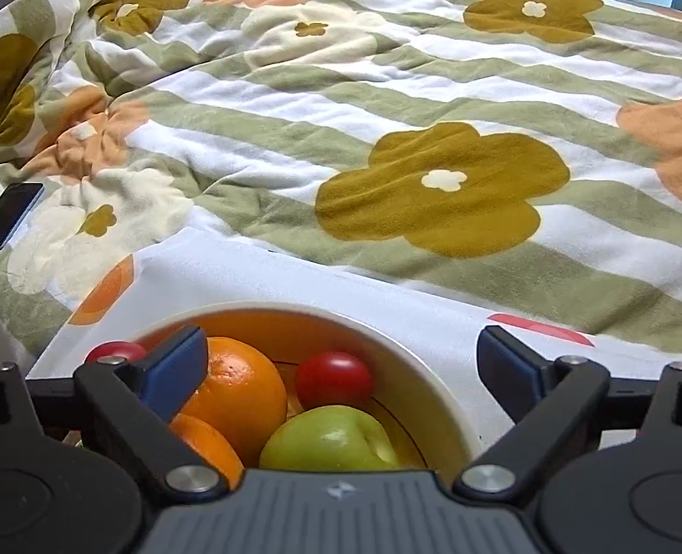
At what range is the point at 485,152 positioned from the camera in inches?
23.75

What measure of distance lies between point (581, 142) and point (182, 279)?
1.786 ft

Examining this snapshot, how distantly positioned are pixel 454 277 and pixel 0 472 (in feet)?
1.519

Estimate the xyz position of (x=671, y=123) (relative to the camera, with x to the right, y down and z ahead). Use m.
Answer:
(0.497, -0.214, 0.610)

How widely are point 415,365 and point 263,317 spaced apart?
74 millimetres

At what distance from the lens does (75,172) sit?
2.326ft

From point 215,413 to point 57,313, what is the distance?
42.7cm

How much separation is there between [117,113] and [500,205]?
0.658 meters

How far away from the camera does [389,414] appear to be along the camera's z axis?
0.218 m

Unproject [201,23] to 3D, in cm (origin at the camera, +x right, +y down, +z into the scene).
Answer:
(-28.4, -50.5, 89.4)

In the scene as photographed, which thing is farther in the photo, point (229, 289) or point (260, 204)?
point (260, 204)

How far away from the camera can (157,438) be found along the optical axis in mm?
68

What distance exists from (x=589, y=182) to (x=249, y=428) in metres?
0.521

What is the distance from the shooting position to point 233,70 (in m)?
0.825

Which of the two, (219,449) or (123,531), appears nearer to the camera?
(123,531)

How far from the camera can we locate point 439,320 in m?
0.269

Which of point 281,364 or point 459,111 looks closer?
point 281,364

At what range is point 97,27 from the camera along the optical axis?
854 millimetres

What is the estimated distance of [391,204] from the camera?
574 millimetres

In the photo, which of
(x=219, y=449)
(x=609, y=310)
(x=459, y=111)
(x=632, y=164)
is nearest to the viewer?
(x=219, y=449)

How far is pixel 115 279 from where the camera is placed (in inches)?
11.80

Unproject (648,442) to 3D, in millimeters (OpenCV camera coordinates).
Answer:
(43, 25, 59)

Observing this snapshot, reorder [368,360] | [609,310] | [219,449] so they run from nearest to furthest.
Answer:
[219,449] < [368,360] < [609,310]
